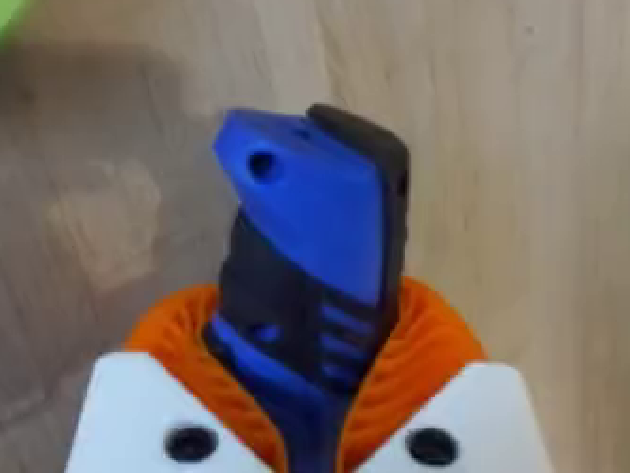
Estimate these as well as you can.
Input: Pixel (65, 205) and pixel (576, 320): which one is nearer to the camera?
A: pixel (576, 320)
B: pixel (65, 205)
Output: B
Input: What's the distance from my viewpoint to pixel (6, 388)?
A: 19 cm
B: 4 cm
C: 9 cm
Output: A
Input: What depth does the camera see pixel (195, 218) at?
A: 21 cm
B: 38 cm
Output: A
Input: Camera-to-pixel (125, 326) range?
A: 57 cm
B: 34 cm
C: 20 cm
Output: C
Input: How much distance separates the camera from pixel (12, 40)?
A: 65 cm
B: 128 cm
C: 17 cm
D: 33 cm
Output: C
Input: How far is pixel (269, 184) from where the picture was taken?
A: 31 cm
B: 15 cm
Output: B
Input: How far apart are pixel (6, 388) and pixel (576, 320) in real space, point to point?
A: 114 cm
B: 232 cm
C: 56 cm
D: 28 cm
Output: D
